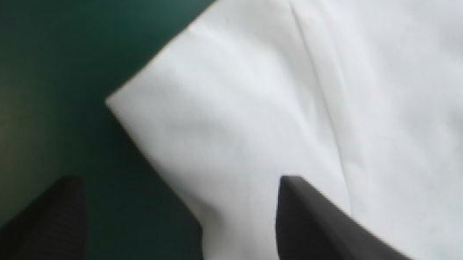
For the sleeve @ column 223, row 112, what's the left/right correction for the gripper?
Right 0.017 m.
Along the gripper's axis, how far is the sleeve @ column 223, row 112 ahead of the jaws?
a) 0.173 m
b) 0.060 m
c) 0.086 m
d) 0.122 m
b)
